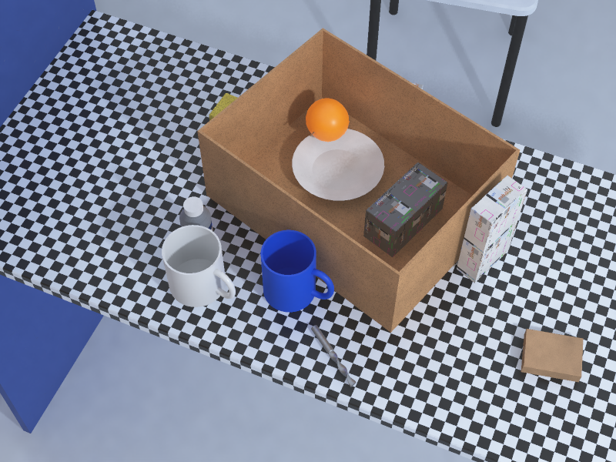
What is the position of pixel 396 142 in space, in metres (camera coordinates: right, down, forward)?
(0.155, -0.156, 1.705)

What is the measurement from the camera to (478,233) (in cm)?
146.0

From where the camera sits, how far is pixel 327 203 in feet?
5.388

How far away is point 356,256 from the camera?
1.419 m

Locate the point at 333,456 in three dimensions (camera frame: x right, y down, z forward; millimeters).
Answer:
(60, 524, 2262)

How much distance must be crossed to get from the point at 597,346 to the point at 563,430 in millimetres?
157

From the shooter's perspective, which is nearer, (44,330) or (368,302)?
(368,302)

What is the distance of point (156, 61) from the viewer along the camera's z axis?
183.0cm

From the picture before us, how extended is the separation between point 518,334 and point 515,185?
23.4 cm

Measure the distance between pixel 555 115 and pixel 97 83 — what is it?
153.1cm

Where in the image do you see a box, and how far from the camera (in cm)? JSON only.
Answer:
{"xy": [404, 209], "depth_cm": 154.4}

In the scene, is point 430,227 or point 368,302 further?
point 430,227

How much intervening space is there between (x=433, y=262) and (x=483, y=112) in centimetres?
147.1

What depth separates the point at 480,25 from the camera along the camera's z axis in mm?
3054

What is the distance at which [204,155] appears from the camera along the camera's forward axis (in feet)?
5.108

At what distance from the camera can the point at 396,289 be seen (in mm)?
1402

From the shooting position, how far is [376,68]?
160.6 centimetres

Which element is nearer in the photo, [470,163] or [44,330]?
[470,163]
